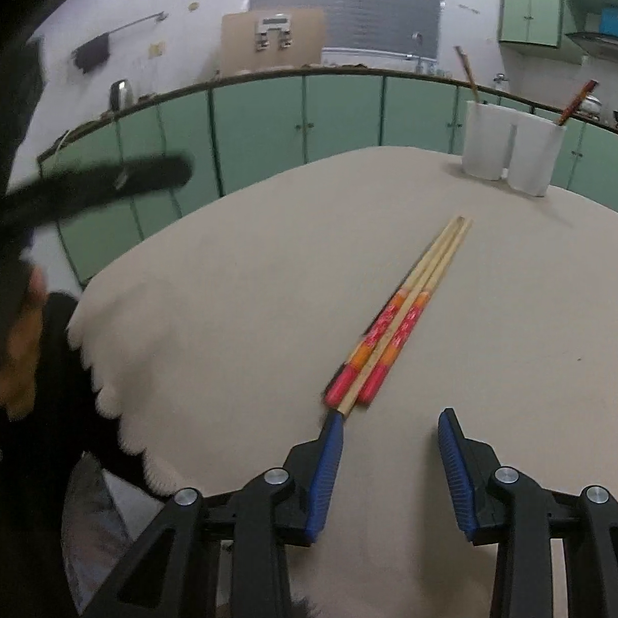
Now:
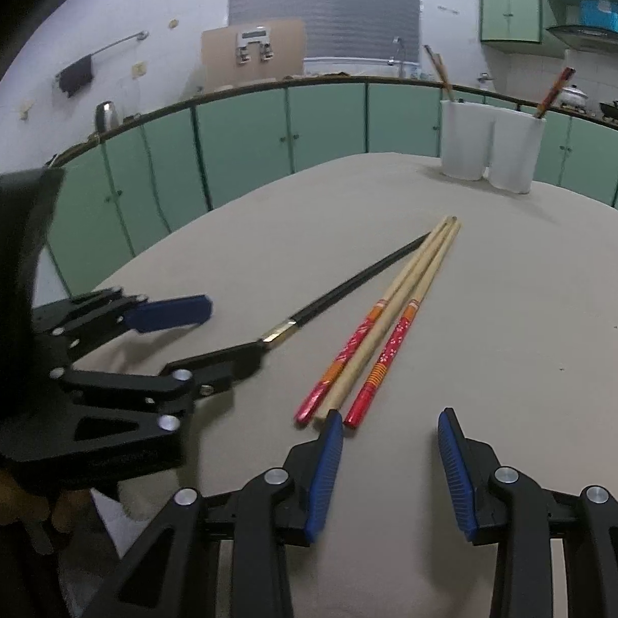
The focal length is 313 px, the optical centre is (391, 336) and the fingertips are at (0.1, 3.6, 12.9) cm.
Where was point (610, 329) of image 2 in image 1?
[615, 333]
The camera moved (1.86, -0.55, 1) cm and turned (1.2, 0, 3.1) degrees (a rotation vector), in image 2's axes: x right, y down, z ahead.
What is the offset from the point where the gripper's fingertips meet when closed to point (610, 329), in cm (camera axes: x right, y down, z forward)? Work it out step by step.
Match in image 1: (615, 333)
Lens distortion: too large to triangulate
Estimated depth ≈ 18.3 cm
Right of the camera ≈ 15.6 cm
Down from the camera ≈ -0.5 cm
From the fingertips = (right, down, depth) − fingertips = (15.6, -0.5, 18.3) − (0.1, 3.6, 12.9) = (15.5, -4.1, 5.4) cm
Between the fingers? no
